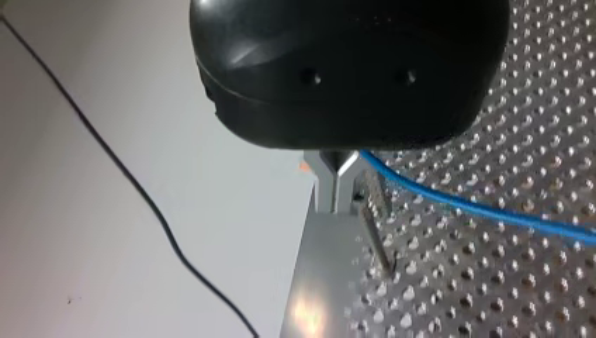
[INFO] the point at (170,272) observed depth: 41 centimeters
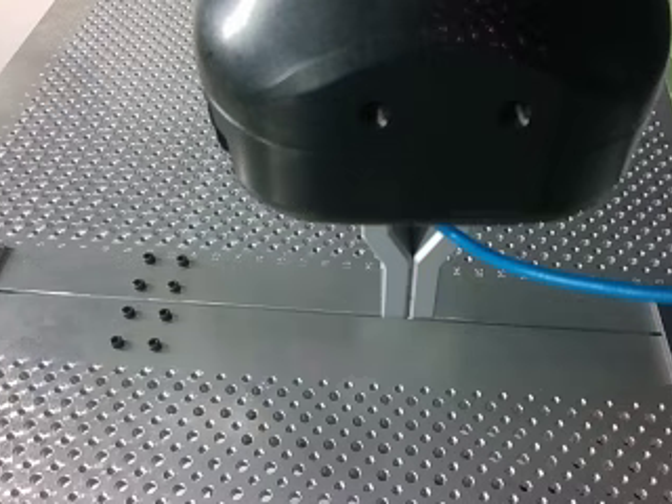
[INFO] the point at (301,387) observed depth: 49 centimeters
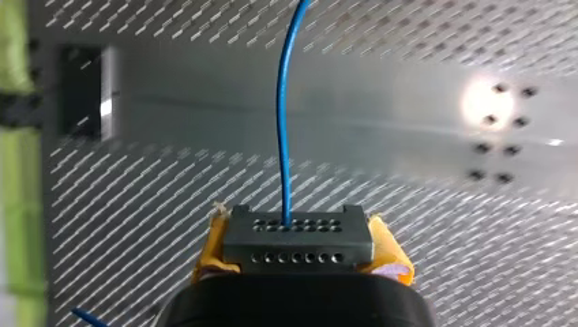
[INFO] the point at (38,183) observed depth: 49 centimeters
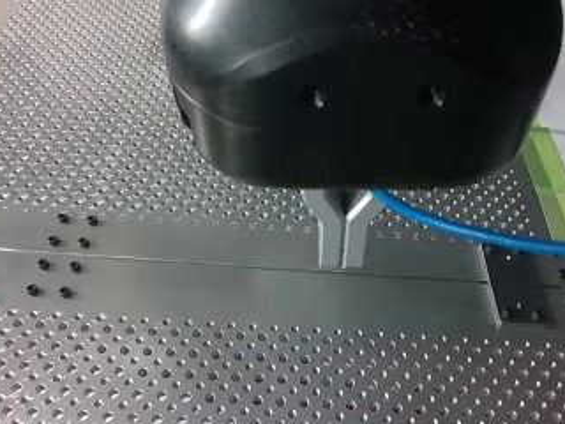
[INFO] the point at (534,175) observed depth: 66 centimeters
